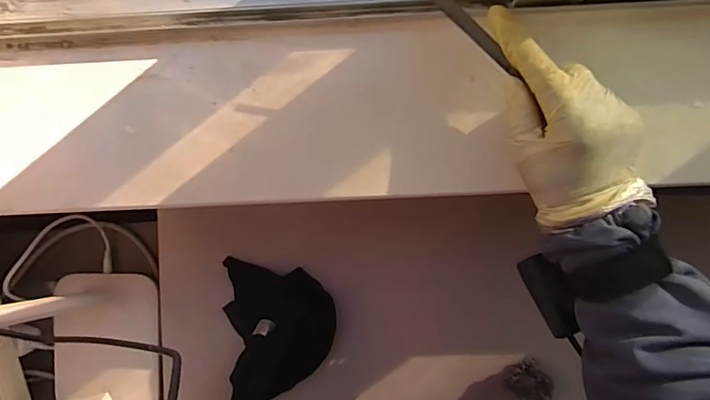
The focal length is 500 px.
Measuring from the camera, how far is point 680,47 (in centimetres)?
38.0

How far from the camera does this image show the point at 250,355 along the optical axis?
0.521m

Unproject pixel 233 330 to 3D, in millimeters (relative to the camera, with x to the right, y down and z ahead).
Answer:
(-131, 142, 534)

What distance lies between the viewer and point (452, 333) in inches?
25.96

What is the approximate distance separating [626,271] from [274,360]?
0.341 meters

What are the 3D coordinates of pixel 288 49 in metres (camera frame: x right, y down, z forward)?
(-0.051, -0.116, 0.401)

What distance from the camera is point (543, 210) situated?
0.362 m

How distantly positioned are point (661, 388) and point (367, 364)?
1.432 ft

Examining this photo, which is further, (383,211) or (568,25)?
(383,211)

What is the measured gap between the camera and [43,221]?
52.2cm

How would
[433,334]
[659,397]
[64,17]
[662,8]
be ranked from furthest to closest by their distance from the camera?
1. [433,334]
2. [64,17]
3. [662,8]
4. [659,397]

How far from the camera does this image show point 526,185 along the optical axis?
37.2cm

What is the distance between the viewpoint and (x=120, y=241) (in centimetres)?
58.0

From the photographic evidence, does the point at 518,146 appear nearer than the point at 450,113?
Yes

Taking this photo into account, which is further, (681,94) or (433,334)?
(433,334)

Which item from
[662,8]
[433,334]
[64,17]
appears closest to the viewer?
[662,8]

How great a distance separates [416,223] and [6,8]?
0.478 metres

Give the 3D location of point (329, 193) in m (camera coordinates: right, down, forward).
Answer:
(-0.020, -0.004, 0.401)

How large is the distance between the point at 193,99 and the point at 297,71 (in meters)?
0.086

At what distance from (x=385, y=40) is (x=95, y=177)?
25.7 centimetres

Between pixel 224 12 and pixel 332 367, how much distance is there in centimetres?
36.1

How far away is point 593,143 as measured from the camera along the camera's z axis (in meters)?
0.326

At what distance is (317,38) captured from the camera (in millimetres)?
399
